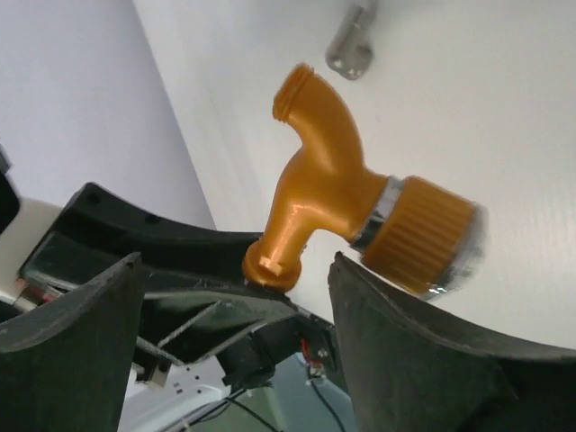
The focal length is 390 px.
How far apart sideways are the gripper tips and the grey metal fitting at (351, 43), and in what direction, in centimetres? 8.1cm to the right
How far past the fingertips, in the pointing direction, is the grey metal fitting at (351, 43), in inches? 7.5in
